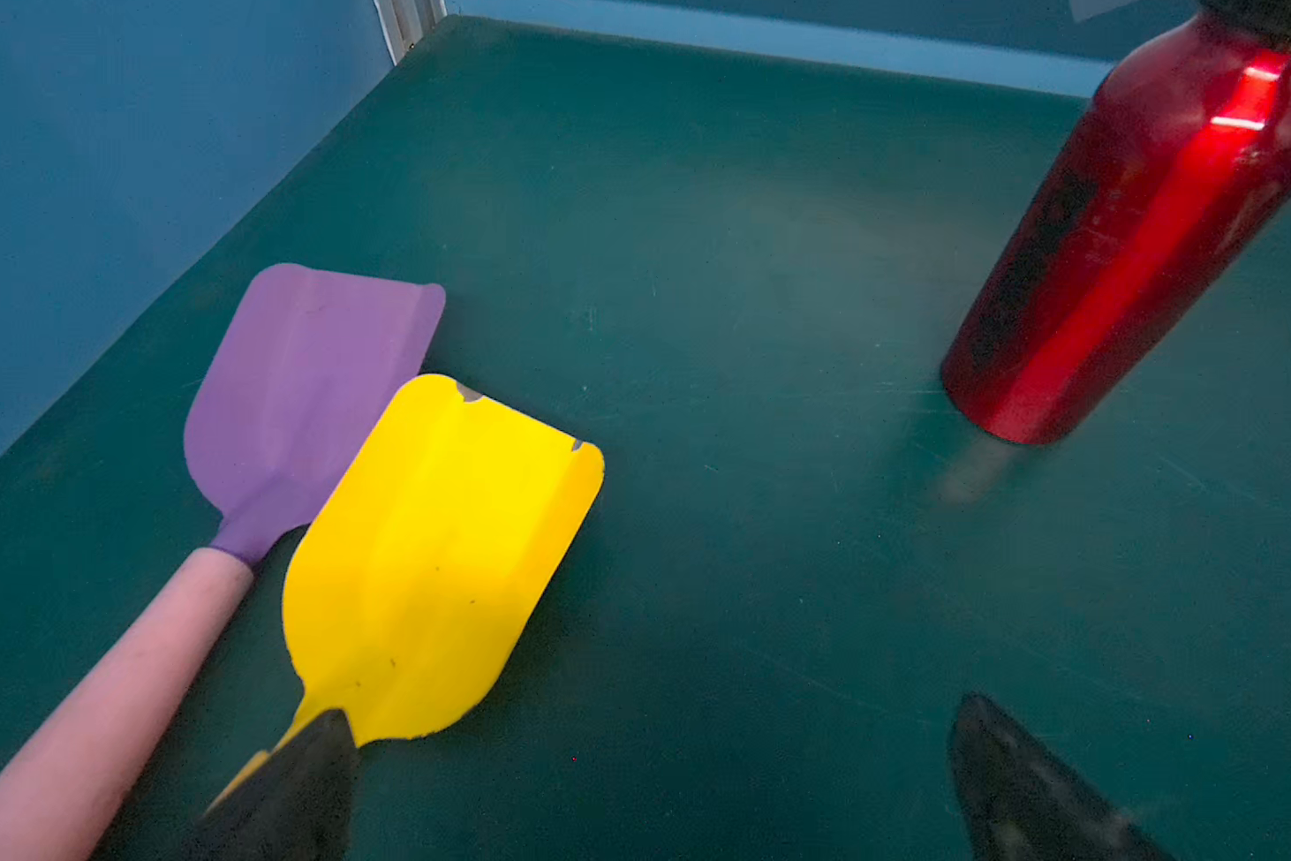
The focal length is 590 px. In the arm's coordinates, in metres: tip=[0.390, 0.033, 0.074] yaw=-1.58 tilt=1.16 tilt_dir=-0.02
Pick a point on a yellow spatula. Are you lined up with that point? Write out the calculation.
Yellow spatula: at (441, 535)
Spot straight below the gripper: (639, 795)
Error right in the picture: about -0.052 m
Error up in the picture: about 0.051 m
Picture right, in the arm's axes = (cos(yaw), sin(yaw)) = (cos(-1.58), sin(-1.58)) = (-0.009, -1.000)
Picture up, in the arm's axes = (-sin(yaw), cos(yaw)) = (1.000, -0.009)
Move = error right * picture right + error up * picture up = -0.052 * (-0.009, -1.000) + 0.051 * (1.000, -0.009) = (0.051, 0.052) m
Goal = tip + move = (0.390, 0.033) + (0.051, 0.052) = (0.441, 0.085) m
Distance to move = sqrt(0.051^2 + 0.052^2) = 0.073 m
Lined up (within 0.02 m)? 0.073 >= 0.02, so no
